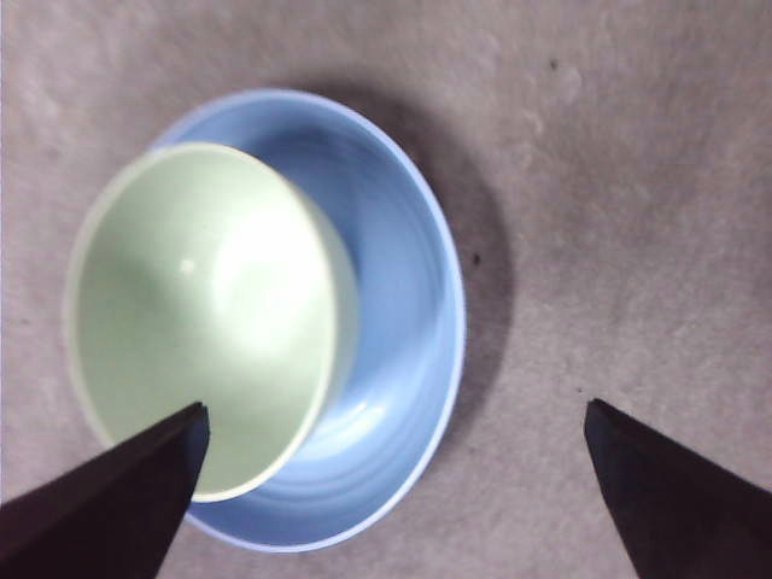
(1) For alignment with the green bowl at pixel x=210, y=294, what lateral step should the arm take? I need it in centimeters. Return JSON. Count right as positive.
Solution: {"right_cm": -9.4}
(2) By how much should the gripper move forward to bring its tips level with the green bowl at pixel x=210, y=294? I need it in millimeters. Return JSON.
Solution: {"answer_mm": 151}
